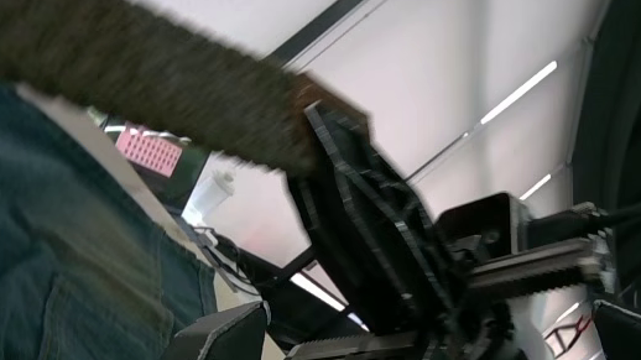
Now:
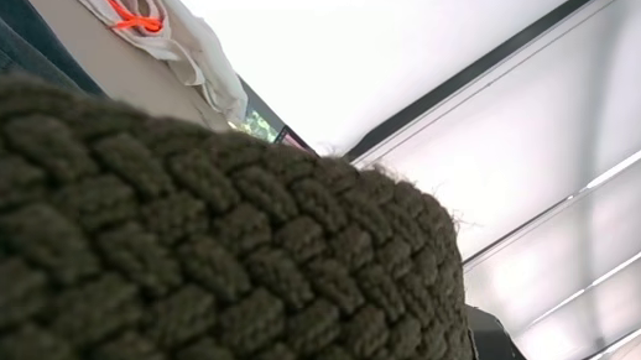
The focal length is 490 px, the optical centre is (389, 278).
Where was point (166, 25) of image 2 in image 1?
out of view
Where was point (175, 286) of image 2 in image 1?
moved
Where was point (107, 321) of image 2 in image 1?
out of view
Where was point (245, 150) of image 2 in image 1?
moved
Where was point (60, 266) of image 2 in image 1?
out of view
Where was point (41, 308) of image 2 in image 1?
out of view
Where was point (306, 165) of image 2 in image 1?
moved
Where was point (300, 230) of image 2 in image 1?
out of view
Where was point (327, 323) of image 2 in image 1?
out of view
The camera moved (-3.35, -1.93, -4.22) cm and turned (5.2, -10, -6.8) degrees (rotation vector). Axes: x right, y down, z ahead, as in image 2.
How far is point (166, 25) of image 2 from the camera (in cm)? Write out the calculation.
Match in image 1: out of view, so can't triangulate
Depth by eye ~ 59.2 cm
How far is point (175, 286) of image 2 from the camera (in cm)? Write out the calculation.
Match in image 1: it moved, so can't triangulate
Depth by eye ~ 4.9 cm
